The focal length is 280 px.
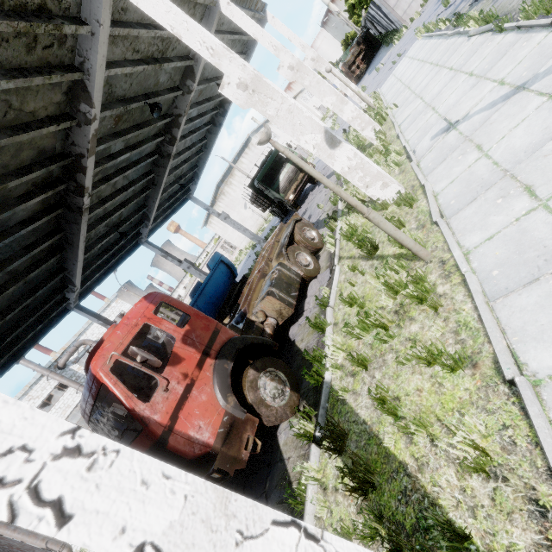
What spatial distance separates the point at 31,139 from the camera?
684cm

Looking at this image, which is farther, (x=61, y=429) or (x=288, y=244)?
(x=288, y=244)

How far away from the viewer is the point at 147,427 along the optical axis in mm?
3971

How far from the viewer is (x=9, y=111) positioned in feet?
19.3

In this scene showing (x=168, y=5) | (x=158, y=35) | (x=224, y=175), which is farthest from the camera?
(x=224, y=175)

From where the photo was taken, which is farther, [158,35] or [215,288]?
[215,288]

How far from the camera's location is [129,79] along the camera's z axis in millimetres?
8750

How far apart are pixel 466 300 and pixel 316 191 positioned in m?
15.1

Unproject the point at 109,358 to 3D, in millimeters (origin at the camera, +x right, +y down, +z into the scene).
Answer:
(-2437, 1209, 4051)

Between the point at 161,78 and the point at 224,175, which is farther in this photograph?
the point at 224,175

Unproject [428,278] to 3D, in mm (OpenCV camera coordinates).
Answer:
(2389, 34, 4332)

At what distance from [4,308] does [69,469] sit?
12362mm

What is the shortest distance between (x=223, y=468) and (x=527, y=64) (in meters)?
8.84

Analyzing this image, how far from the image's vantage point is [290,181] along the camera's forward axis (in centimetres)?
1791

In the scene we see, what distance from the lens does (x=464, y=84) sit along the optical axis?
7.08 m

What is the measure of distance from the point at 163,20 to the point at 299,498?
29.8ft

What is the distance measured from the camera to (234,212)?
42.6 meters

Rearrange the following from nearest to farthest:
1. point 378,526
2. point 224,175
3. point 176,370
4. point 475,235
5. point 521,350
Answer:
point 521,350, point 378,526, point 475,235, point 176,370, point 224,175

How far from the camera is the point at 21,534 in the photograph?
1912cm

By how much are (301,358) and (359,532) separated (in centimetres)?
370

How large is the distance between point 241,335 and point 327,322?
1.87 meters

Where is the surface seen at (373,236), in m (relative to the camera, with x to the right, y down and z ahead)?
(2.42, -0.97, 6.83)

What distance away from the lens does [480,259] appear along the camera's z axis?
366cm
